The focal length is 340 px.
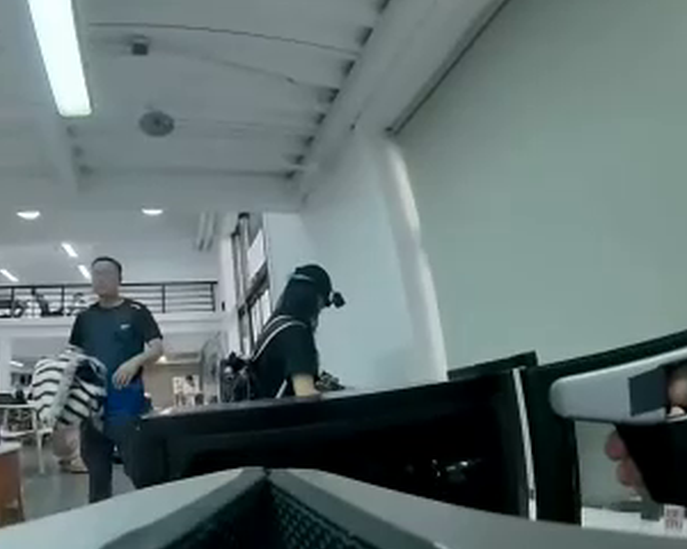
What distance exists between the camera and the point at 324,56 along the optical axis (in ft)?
6.267

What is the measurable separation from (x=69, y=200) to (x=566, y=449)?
3.041m

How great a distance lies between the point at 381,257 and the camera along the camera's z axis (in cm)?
199.7

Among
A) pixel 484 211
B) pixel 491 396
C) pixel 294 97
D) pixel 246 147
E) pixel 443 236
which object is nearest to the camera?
pixel 491 396

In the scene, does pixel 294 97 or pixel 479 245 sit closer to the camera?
pixel 479 245

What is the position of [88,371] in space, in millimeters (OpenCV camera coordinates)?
(-1268, 487, 1378)

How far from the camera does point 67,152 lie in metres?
1.833

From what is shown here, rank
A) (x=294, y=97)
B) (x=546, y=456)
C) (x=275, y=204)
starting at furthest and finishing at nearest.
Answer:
(x=275, y=204) → (x=294, y=97) → (x=546, y=456)

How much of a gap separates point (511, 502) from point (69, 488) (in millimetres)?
3414

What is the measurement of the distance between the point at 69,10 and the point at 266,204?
208.0 cm

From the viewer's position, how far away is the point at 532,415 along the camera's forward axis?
0.986ft

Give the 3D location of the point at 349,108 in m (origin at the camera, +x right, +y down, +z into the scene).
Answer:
(0.065, -1.057, 2.139)

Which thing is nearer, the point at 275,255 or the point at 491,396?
the point at 491,396

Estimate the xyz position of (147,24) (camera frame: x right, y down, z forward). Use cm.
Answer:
(-91.4, -132.1, 137.2)

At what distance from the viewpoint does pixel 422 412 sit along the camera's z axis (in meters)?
0.308

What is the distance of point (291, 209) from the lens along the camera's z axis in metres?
2.989

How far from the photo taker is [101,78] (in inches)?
60.96

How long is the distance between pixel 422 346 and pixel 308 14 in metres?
1.823

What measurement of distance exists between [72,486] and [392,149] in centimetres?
376.7

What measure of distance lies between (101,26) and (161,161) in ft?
3.976

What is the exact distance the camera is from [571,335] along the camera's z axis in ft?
4.055

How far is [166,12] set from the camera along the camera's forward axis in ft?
4.442
